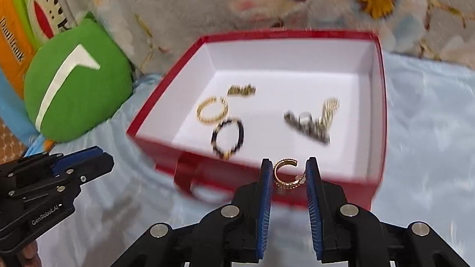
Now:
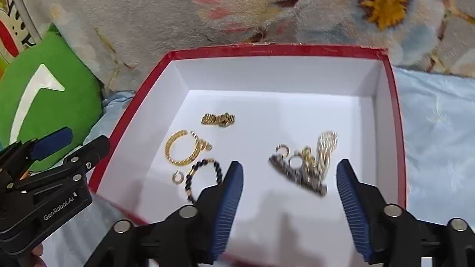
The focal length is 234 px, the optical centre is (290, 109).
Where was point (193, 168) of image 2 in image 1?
[219, 126]
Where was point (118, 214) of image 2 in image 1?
[145, 167]
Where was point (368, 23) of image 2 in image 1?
[364, 14]
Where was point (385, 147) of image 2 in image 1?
[376, 105]
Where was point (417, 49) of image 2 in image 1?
[408, 37]
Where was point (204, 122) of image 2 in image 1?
[229, 92]
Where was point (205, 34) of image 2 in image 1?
[233, 23]
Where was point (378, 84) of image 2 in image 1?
[373, 63]
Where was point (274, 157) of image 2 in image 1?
[288, 115]
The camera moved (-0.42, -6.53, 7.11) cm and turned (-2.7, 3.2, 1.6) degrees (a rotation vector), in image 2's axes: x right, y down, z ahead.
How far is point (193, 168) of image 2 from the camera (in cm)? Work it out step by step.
Same point in image 1: (219, 126)
Lens distortion: too large to triangulate
Estimated depth ≈ 28.9 cm
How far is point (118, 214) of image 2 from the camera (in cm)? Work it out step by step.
Same point in image 1: (145, 167)
Lens distortion: too large to triangulate
Estimated depth ≈ 24.8 cm
